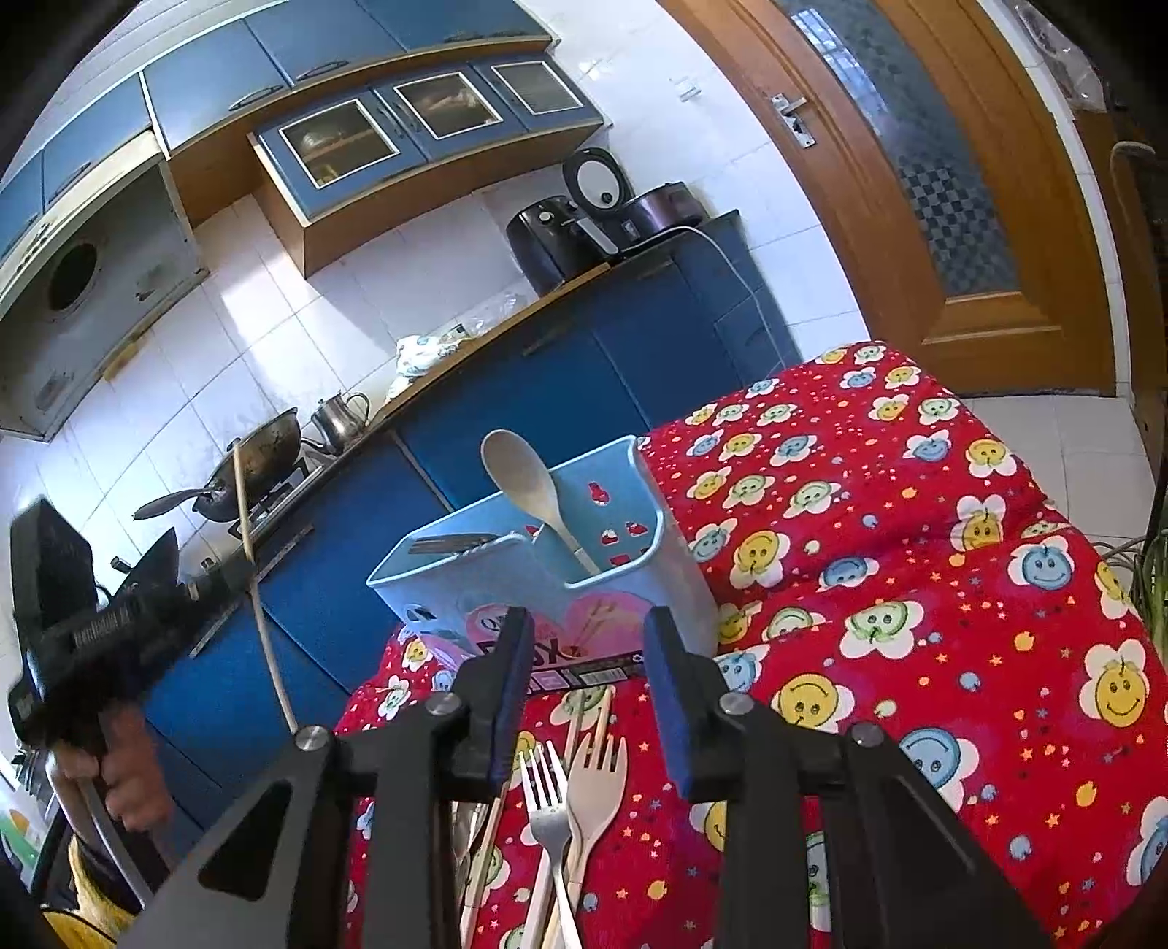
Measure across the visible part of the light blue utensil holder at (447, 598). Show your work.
Actual size ≈ 12.6 cm
Edge pixels: (496, 493), (582, 685)
Size in pixels = √((582 − 496)² + (685 − 493)²) = 210 px
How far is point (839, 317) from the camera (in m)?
1.189
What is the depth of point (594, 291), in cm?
92.5
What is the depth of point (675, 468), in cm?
40.6
